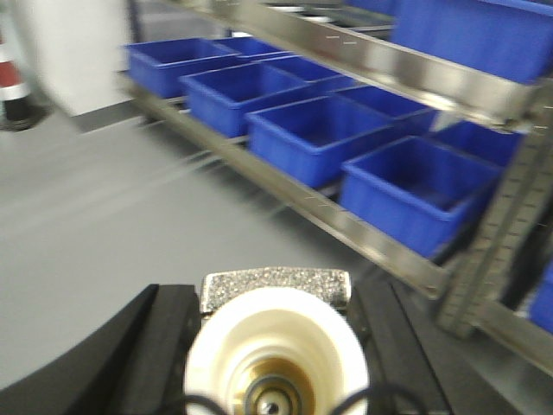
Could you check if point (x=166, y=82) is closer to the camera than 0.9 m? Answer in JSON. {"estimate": false}
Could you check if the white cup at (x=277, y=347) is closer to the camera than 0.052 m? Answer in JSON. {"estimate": false}
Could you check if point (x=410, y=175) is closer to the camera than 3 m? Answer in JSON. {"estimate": true}
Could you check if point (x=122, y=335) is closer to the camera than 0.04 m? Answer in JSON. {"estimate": false}
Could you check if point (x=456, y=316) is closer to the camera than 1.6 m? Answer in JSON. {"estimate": true}
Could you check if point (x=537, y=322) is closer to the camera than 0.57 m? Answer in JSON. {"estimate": false}
